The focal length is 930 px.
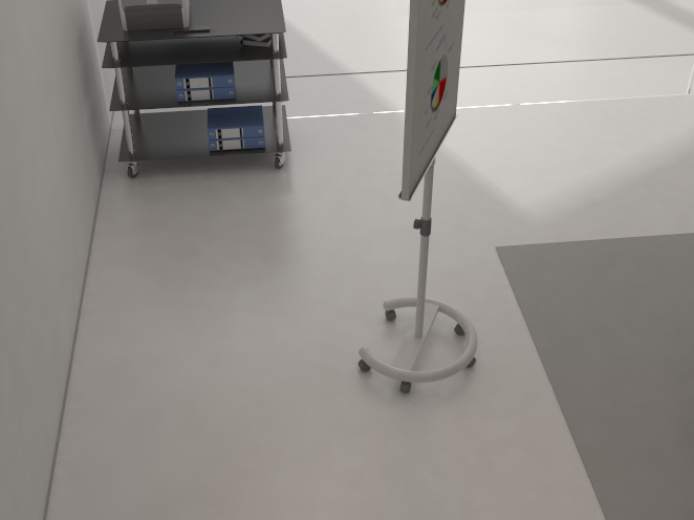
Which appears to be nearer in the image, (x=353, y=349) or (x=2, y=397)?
(x=2, y=397)

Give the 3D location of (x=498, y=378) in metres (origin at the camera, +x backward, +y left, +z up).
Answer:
(-4.07, -0.66, -0.52)

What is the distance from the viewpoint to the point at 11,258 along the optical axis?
10.8 ft

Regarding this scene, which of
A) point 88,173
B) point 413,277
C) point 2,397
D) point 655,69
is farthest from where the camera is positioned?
point 655,69

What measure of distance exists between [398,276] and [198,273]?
101 cm

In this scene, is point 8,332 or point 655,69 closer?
point 8,332

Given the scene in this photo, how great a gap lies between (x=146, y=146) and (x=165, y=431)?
2142 mm

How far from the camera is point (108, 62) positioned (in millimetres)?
4978

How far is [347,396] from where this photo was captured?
398cm

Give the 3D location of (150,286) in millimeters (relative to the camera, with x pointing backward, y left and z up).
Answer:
(-4580, 973, -133)

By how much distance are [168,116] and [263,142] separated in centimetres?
73

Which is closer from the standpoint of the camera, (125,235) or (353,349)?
(353,349)

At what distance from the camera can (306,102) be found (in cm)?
590

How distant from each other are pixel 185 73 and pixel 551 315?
2.36m

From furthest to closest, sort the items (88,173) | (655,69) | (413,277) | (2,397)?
(655,69), (88,173), (413,277), (2,397)

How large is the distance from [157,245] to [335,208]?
0.99m

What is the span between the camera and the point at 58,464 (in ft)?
12.0

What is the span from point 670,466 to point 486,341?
3.19 feet

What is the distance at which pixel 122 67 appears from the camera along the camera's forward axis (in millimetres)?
4962

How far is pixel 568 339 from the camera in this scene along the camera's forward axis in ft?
14.0

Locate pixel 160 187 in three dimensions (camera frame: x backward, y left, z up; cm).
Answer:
(-530, 106, 42)

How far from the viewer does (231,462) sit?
3.68 meters

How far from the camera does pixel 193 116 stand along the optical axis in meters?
5.69
